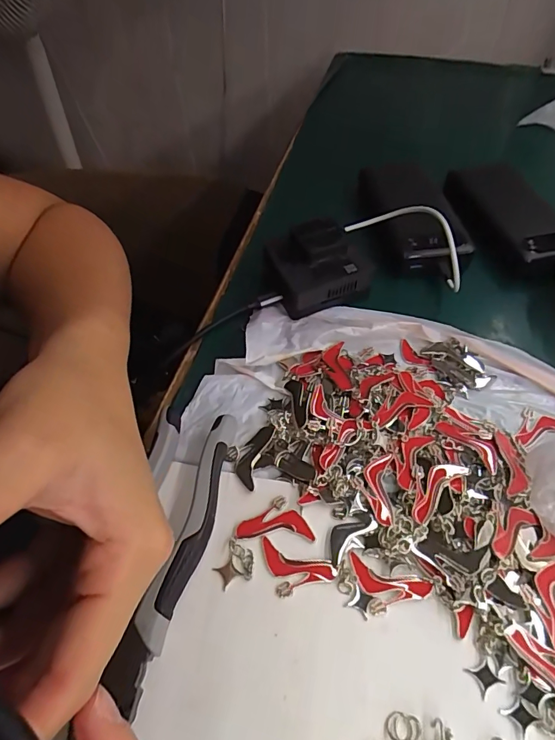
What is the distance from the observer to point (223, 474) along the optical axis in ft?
0.945

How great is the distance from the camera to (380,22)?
0.617 metres

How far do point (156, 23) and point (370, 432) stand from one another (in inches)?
42.46

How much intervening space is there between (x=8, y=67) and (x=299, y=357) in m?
0.918

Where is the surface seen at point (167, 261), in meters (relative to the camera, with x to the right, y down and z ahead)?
(-0.238, -0.235, 0.941)

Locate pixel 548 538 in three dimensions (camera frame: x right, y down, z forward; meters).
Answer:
(0.157, 0.097, 0.252)

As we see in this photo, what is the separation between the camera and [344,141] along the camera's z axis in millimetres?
1015

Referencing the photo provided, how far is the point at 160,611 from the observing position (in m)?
0.226

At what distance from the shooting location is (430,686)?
8.62 inches

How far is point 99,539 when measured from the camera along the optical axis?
0.134 meters

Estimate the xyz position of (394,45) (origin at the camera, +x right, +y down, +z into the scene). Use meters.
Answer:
(0.175, -0.485, 0.650)

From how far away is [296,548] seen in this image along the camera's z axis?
0.847 feet

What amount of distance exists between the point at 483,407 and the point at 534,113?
1.585ft

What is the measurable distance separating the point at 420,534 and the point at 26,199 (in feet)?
1.099

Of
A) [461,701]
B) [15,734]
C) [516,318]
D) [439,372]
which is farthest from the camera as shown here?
[516,318]

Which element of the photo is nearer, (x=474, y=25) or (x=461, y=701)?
(x=461, y=701)

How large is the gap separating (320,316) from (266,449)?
0.432 feet

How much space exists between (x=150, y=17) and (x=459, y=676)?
1.225 meters

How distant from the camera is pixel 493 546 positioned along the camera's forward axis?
0.249 m

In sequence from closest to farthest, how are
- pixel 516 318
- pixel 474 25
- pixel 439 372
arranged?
pixel 439 372 < pixel 516 318 < pixel 474 25

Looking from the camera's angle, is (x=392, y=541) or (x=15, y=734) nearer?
(x=15, y=734)

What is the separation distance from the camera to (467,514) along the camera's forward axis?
0.262m

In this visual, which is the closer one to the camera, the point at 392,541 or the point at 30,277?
the point at 392,541
